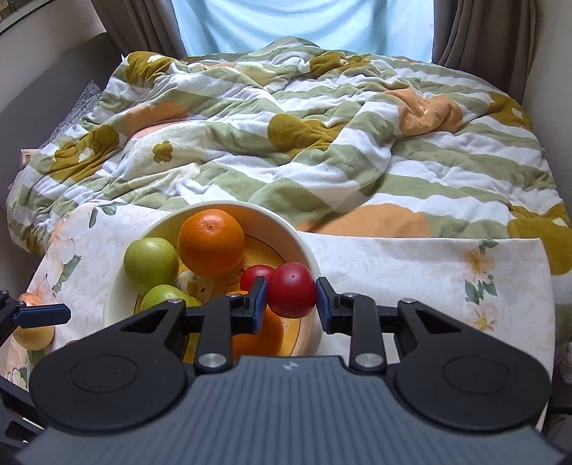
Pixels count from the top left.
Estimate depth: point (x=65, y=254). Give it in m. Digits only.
0.287
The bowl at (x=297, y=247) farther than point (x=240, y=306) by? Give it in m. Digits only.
0.107
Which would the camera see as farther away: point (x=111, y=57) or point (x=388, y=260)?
point (x=111, y=57)
